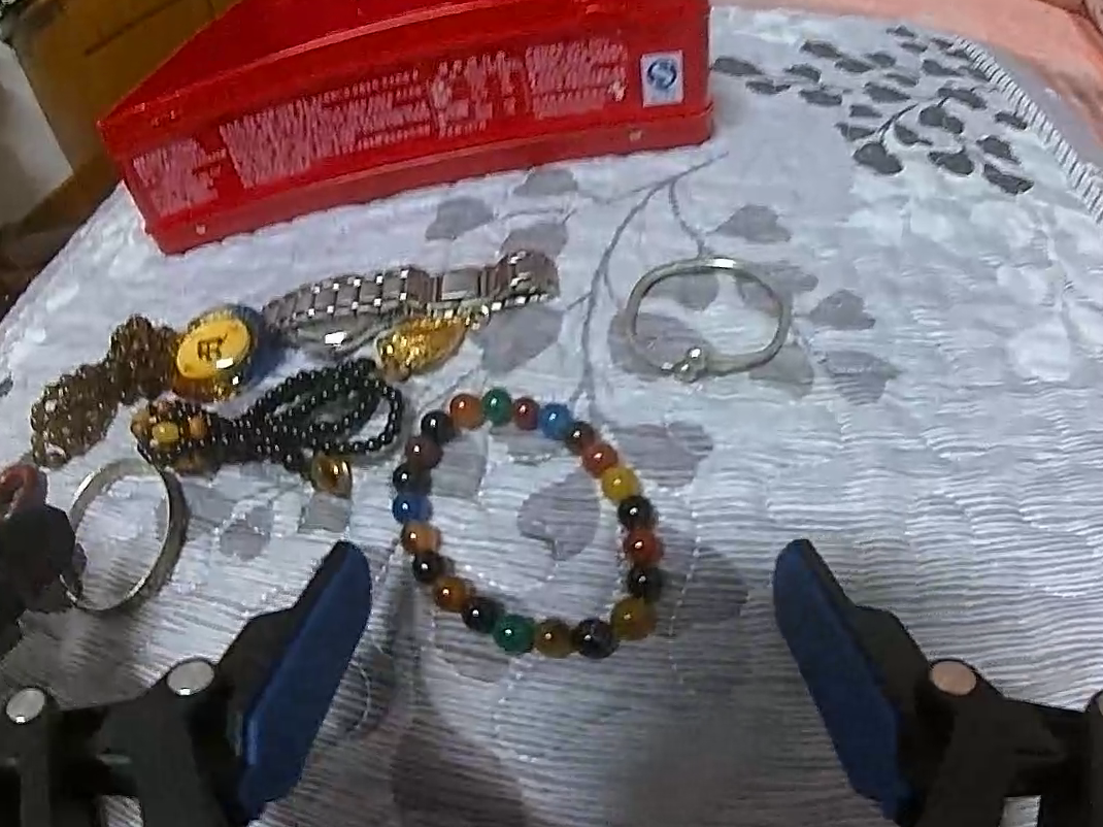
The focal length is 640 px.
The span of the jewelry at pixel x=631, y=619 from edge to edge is 55mm.
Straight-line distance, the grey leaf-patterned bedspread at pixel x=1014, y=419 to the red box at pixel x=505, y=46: 193mm.
